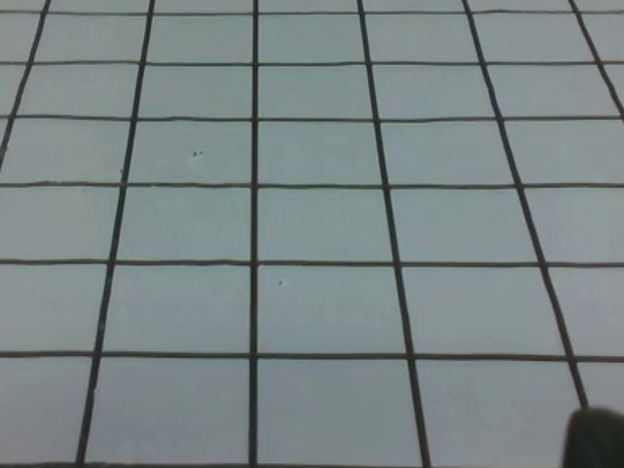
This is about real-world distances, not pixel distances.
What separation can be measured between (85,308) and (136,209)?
0.050m

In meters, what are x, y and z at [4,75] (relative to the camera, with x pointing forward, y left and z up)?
(0.411, 0.131, 0.068)

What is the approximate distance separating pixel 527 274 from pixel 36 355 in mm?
167

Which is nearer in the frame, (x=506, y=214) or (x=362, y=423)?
(x=362, y=423)

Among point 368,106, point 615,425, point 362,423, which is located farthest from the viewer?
point 368,106

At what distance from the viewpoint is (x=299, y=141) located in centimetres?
39.1

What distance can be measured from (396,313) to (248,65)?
0.150m

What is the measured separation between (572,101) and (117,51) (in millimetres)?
196

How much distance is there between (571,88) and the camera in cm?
42.7

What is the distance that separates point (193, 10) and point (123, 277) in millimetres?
173

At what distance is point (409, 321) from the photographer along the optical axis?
327mm

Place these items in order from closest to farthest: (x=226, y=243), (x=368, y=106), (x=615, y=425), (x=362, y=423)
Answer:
(x=615, y=425) → (x=362, y=423) → (x=226, y=243) → (x=368, y=106)

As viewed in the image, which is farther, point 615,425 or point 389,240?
point 389,240

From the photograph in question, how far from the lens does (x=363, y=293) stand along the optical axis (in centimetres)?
33.4

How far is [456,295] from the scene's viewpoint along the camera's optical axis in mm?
337

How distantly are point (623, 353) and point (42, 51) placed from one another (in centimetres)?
26.8

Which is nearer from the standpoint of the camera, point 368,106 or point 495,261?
point 495,261

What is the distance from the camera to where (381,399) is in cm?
30.4

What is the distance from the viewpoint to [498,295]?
0.338m

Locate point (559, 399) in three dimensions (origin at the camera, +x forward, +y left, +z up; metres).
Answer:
(0.309, -0.075, -0.050)

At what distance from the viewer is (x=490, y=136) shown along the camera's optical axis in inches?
15.76

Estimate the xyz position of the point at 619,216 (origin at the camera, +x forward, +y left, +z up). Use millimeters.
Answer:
(371, -112, 7)

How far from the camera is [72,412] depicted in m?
0.292
